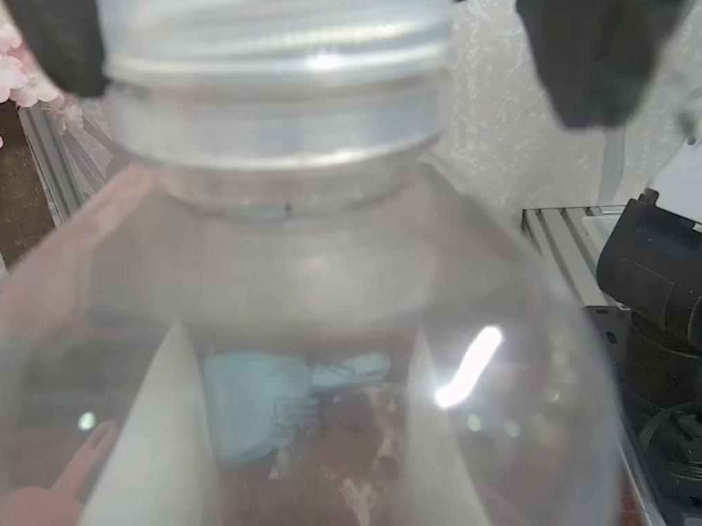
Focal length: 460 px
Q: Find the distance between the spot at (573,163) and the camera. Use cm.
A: 64.5 centimetres
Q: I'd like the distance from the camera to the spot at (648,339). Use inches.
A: 14.2 inches
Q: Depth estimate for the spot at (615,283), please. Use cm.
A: 34.7 centimetres
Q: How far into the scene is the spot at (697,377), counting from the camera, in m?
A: 0.354 metres
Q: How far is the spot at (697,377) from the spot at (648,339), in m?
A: 0.036 metres
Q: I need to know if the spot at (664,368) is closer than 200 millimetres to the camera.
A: No
